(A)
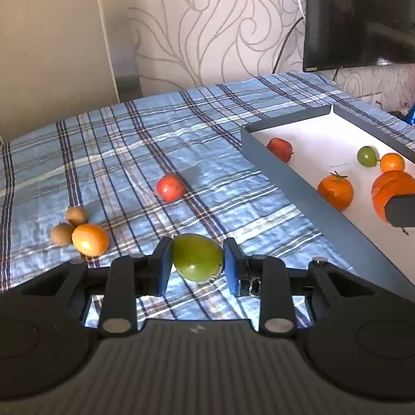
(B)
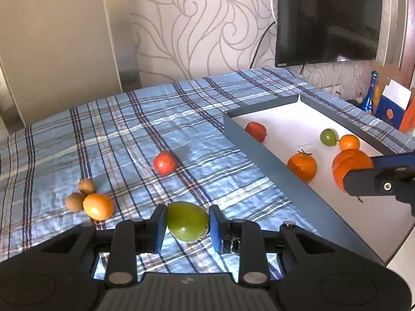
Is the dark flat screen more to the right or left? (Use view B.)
right
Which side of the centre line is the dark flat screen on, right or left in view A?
right
